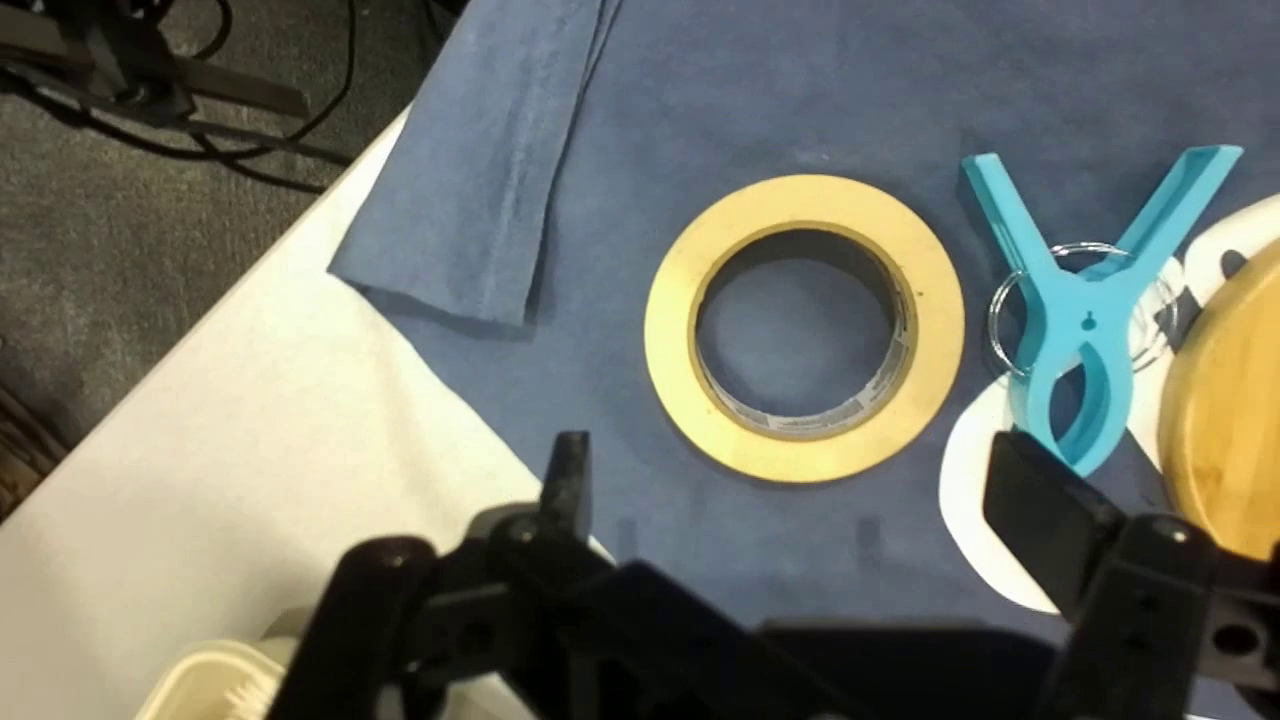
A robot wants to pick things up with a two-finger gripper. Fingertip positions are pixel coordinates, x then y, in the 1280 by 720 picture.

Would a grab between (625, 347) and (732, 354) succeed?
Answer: Yes

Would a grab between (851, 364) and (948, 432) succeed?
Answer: Yes

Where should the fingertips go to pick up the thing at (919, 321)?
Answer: [[649, 421], [739, 367]]

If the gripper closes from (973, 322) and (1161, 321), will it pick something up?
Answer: Yes

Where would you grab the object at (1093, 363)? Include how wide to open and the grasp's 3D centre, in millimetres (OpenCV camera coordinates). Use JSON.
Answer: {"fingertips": [[985, 305], [1146, 304]], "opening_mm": 59, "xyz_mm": [161, -22, 280]}

